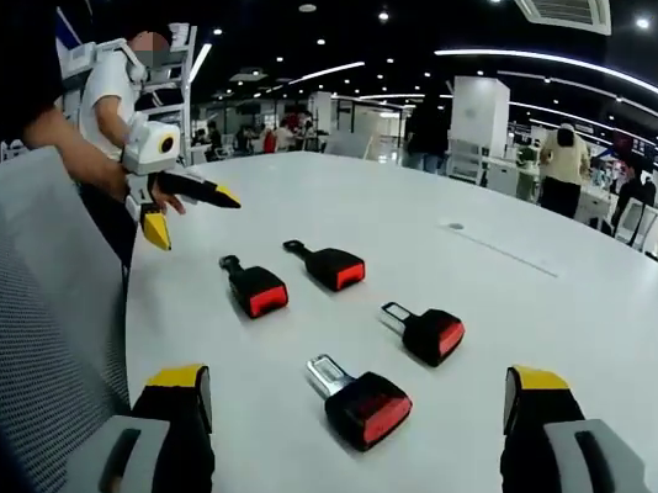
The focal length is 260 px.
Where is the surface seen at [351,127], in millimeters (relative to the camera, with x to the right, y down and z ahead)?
(538, -3044, 6175)

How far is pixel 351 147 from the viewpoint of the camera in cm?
178.8

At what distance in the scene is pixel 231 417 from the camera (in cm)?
16.4

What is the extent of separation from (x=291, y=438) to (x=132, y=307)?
279 mm

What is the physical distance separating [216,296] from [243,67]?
21.345 ft

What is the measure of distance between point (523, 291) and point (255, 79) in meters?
7.15

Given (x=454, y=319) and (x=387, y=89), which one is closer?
(x=454, y=319)

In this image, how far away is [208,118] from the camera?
5.91 meters

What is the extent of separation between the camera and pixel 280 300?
0.924 feet

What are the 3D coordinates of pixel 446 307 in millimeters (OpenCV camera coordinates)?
(148, 76, 299)

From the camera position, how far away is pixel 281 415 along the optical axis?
171mm

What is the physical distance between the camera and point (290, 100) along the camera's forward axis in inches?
249.78

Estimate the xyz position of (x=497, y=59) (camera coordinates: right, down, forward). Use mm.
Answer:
(3066, -3641, 3212)

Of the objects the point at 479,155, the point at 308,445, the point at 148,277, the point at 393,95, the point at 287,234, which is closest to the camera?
the point at 308,445

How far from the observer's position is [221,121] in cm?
605.1

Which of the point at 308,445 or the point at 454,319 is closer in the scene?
the point at 308,445

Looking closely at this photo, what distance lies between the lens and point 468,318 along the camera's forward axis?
0.905 feet

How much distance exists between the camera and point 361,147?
1.74 m

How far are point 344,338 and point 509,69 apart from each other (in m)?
5.96

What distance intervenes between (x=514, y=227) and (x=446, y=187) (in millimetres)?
429

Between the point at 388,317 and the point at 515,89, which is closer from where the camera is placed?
the point at 388,317

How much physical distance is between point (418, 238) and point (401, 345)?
303mm

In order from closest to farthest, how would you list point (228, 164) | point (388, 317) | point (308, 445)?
point (308, 445)
point (388, 317)
point (228, 164)
